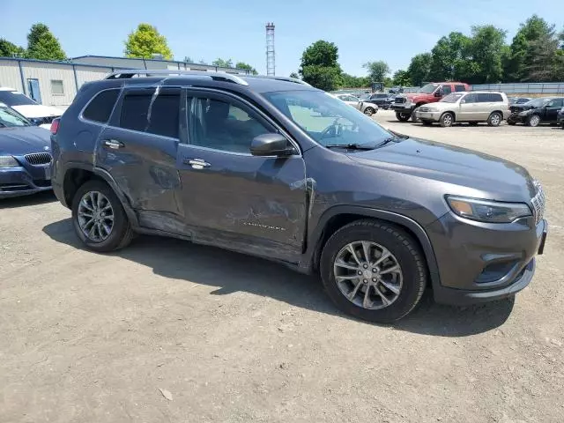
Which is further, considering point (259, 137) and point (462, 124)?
point (462, 124)

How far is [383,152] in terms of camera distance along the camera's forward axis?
11.8 ft

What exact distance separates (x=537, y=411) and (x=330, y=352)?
1.22 m

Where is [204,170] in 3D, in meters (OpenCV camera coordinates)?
(-0.66, -0.35, 3.93)

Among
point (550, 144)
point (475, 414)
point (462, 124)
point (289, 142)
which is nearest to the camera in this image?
point (475, 414)

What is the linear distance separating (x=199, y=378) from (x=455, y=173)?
2.20 meters

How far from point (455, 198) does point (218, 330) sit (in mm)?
1894

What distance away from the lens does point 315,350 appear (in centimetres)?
312

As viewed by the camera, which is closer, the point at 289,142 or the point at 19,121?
the point at 289,142

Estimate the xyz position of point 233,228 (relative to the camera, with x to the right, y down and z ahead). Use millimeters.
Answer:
(-408, 146, 3920)

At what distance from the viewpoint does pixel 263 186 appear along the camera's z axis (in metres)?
3.65

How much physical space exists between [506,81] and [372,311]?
8663 cm

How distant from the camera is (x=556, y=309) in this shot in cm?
364

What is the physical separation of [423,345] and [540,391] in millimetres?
732

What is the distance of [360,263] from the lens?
3385 millimetres

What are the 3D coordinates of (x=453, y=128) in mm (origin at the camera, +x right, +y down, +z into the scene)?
(7979, -3877, 21484)

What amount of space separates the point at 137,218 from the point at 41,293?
1.09 m

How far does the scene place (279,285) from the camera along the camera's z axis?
409 cm

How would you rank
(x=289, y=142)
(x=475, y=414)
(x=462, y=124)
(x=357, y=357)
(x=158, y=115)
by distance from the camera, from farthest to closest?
(x=462, y=124)
(x=158, y=115)
(x=289, y=142)
(x=357, y=357)
(x=475, y=414)

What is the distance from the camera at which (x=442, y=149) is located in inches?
158

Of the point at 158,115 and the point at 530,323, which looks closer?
the point at 530,323

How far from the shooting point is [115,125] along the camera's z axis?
4.62 metres

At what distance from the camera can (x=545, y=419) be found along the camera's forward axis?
2.47 meters
